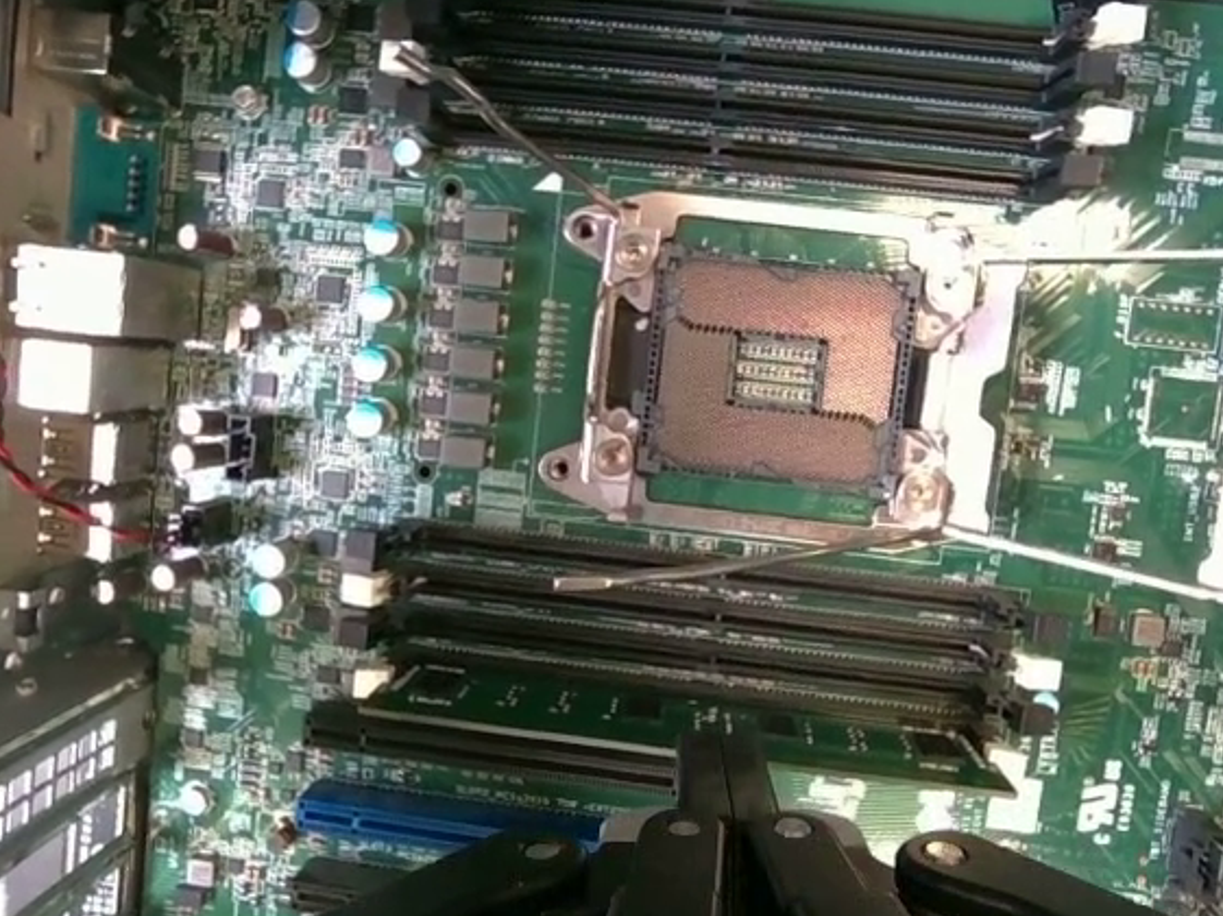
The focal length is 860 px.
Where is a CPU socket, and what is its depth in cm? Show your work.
Pixel: (777, 360)
Opposite edges: (653, 358), (905, 386)
Apparent size = sqrt((905 - 653)^2 + (386 - 358)^2) = 254 px
Real size: about 5.8 cm
Depth = focal length * real size / apparent size = 860 * 5.8 / 254 = 19.6 cm
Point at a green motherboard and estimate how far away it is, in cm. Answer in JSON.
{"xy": [1169, 419], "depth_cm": 19.4}
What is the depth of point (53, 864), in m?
0.19
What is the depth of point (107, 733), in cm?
19.8
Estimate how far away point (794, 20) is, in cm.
19.0
